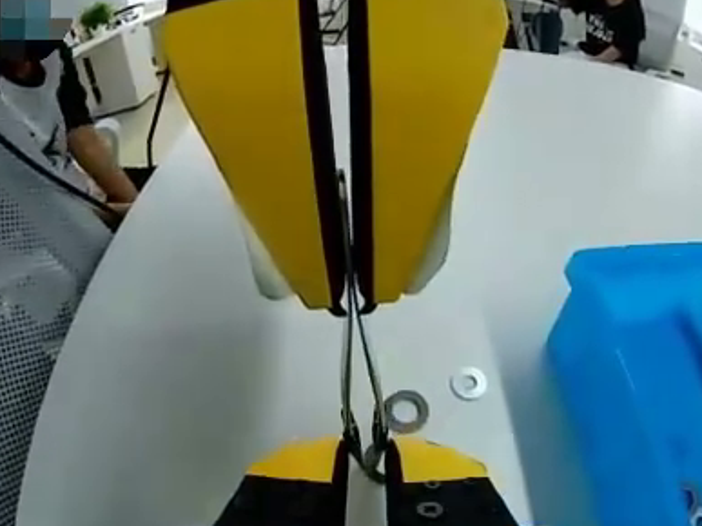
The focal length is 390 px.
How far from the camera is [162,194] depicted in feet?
0.92

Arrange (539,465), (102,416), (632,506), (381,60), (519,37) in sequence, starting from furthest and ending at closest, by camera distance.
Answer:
(519,37) → (102,416) → (539,465) → (632,506) → (381,60)

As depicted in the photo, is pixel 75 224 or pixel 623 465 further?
pixel 75 224

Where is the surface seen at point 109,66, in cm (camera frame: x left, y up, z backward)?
(203.7, 163.4, -242.9)

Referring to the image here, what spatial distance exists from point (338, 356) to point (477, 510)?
0.366 ft

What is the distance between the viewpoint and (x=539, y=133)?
1.061 feet

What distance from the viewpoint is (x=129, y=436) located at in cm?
14.2

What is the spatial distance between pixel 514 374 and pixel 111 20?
13.229 ft

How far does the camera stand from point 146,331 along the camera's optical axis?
0.18 meters

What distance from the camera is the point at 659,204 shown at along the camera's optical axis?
241mm

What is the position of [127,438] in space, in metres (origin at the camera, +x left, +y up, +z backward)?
(0.103, -0.079, -0.141)

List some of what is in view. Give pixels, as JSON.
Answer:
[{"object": "tweezers", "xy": [354, 350]}, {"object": "blue rectangular container", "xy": [695, 405]}]

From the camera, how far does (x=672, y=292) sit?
149mm

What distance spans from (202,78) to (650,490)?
0.491 feet

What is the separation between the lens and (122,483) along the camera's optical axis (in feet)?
0.41

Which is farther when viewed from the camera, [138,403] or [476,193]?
[476,193]

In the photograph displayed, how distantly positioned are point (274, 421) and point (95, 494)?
96mm

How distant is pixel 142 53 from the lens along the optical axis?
8.605 ft
